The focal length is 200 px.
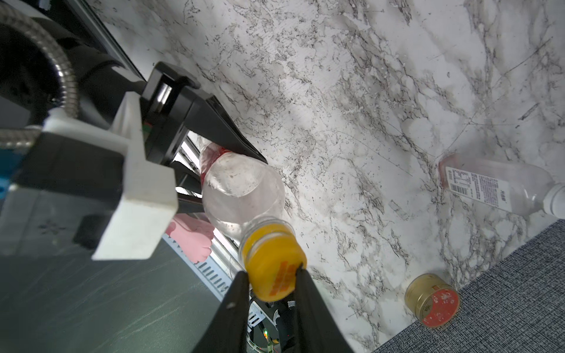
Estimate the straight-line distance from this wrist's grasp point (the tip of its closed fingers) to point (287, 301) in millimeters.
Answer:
353

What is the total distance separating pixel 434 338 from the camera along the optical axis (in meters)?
0.480

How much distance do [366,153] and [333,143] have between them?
0.065 m

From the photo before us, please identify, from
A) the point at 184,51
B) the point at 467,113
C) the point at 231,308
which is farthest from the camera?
the point at 467,113

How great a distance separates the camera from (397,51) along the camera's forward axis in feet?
1.037

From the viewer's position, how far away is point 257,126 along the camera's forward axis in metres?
0.309

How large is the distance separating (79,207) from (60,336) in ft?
1.594

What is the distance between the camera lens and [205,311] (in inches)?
14.62

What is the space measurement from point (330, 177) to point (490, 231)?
410 millimetres

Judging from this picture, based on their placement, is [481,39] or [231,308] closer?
[231,308]

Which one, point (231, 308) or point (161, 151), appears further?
point (161, 151)

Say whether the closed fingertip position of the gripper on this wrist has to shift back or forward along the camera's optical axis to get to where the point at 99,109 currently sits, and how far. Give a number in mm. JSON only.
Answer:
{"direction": "forward", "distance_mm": 28}

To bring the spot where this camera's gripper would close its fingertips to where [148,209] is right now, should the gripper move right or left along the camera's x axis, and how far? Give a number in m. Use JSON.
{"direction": "left", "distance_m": 0.048}

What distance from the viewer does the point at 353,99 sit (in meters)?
0.323

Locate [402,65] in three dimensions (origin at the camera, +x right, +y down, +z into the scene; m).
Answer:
(0.208, -0.162, 0.323)

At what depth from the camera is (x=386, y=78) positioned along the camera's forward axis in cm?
32.4

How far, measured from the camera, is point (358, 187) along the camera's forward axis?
1.186 ft

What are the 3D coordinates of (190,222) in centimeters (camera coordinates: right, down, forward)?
(-13.0, 7.3, 30.3)

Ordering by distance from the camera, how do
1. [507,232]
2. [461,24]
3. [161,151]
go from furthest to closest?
[507,232], [461,24], [161,151]

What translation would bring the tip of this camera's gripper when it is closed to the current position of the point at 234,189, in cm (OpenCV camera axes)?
(-2.8, -3.9, 4.1)

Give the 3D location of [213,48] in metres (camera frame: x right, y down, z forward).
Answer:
(-0.086, -0.159, 0.275)

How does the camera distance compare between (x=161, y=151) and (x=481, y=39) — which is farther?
(x=481, y=39)

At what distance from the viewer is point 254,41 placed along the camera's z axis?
281 millimetres

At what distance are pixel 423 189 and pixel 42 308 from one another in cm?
69.7

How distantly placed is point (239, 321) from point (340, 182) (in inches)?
12.34

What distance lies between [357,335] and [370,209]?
29.2 cm

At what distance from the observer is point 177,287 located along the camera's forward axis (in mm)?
351
